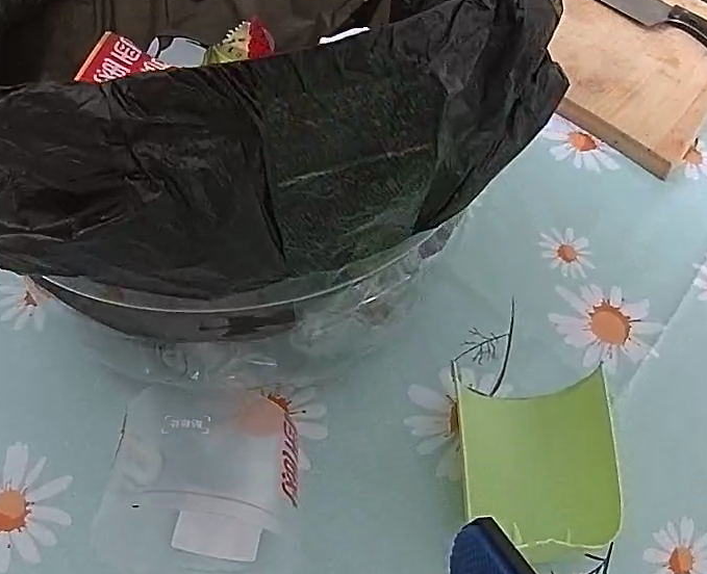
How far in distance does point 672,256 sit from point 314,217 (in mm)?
285

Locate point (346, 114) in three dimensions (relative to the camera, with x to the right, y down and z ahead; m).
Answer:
(-0.001, -0.047, 0.171)

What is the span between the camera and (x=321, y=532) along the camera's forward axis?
261 mm

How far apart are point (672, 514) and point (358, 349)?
0.181 meters

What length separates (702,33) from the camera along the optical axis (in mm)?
529

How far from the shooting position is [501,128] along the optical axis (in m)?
0.208

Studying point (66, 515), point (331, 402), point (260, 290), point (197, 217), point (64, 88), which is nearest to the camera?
point (64, 88)

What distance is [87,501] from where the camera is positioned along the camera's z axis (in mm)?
261

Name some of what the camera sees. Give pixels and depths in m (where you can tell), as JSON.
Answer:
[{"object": "lined bin", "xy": [246, 85], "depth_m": 0.150}, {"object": "clear packet", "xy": [209, 475]}]

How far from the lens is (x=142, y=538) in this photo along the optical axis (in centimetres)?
25.3

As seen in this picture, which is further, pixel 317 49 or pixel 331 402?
pixel 331 402

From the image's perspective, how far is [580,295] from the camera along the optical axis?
0.350 metres

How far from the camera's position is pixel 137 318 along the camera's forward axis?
23.7 cm

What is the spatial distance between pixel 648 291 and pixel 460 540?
0.295m

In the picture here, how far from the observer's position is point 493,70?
19.0cm

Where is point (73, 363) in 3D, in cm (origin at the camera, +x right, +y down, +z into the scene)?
(-14.4, 3.9, 30.8)

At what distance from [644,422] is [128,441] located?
25.9cm

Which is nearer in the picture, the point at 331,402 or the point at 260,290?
the point at 260,290
